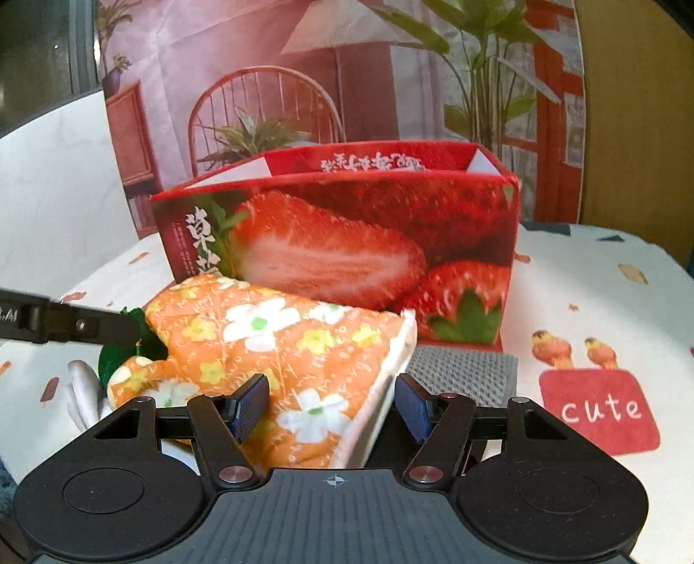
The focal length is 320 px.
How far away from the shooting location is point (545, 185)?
0.505 m

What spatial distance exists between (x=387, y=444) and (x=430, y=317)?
10.3 cm

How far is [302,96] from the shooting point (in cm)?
56.7

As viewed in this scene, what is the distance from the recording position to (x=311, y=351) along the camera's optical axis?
18.7 centimetres

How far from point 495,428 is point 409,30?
2.147ft

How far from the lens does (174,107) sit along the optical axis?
0.642 meters

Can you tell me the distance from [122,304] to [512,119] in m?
0.708

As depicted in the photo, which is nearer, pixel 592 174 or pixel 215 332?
pixel 215 332

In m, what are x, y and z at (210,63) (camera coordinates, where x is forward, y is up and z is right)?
(0.559, 0.555, -0.282)

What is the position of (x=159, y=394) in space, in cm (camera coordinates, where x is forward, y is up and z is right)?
(16.4, -5.3, -10.0)

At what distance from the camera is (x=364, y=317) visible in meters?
0.203

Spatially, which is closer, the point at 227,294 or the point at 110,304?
the point at 227,294

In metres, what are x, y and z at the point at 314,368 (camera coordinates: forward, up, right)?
(0.177, -0.036, -0.010)

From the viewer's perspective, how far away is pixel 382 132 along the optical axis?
572 millimetres

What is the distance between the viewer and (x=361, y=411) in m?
0.154

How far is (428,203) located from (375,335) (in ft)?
0.282

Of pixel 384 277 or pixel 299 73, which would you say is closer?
pixel 384 277

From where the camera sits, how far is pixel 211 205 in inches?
9.35

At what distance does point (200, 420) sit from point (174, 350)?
0.134m

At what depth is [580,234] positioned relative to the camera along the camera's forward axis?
1.279ft

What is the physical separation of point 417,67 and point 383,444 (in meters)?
0.617

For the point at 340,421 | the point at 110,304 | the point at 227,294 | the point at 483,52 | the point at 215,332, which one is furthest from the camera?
the point at 483,52

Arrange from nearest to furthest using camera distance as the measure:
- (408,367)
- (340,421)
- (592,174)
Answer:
(340,421) → (408,367) → (592,174)
